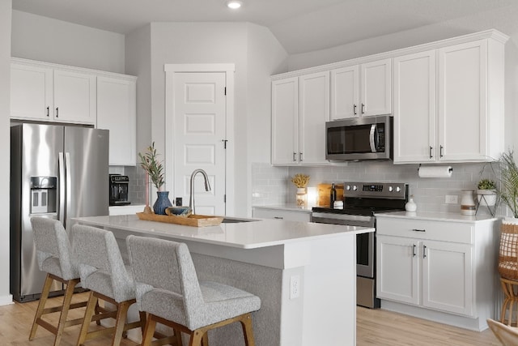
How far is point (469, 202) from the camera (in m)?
4.363
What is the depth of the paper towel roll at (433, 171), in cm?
456.6
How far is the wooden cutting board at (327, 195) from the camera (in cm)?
571.1
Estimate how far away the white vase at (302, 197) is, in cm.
573.4
